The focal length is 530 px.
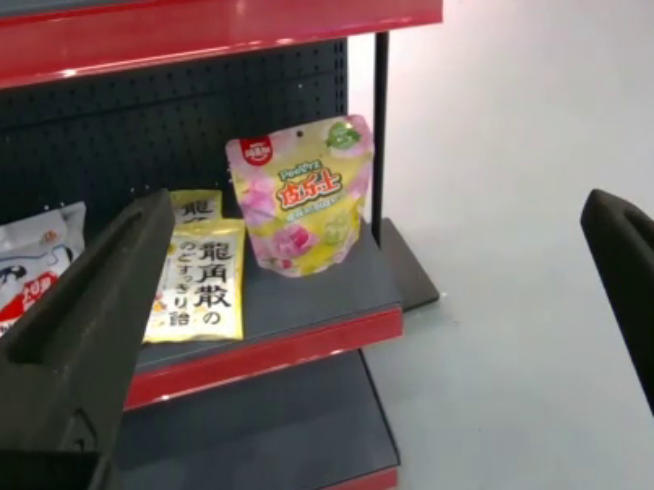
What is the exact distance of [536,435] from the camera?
110.8 cm

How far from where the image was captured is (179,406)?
103.7cm

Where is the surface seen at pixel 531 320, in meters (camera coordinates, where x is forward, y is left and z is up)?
(1.282, -0.493, -0.182)

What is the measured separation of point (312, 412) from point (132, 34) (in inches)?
33.10

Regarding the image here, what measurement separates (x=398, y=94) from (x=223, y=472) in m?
1.358

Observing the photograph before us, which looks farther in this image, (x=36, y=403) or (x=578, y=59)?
(x=578, y=59)

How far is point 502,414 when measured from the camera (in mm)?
1132

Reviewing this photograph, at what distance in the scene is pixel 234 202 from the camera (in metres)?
0.827

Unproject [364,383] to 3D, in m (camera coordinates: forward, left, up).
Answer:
(1.079, -0.078, -0.278)

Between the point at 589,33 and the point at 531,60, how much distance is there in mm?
371

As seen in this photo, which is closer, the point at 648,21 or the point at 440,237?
the point at 440,237

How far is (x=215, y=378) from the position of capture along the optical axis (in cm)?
66.3

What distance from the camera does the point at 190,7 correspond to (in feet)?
1.118

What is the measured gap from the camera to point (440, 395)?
3.775ft

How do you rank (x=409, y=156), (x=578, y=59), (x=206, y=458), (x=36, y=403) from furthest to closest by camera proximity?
(x=578, y=59)
(x=409, y=156)
(x=206, y=458)
(x=36, y=403)

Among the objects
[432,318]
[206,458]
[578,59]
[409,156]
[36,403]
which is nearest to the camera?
[36,403]

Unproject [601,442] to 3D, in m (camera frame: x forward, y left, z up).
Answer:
(1.102, -0.565, -0.405)

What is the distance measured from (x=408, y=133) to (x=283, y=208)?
1170 mm

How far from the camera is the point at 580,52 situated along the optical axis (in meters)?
2.060

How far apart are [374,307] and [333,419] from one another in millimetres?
422

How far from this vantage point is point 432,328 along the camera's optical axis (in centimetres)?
125.3

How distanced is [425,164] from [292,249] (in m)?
1.043

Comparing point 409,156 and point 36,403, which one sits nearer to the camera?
point 36,403
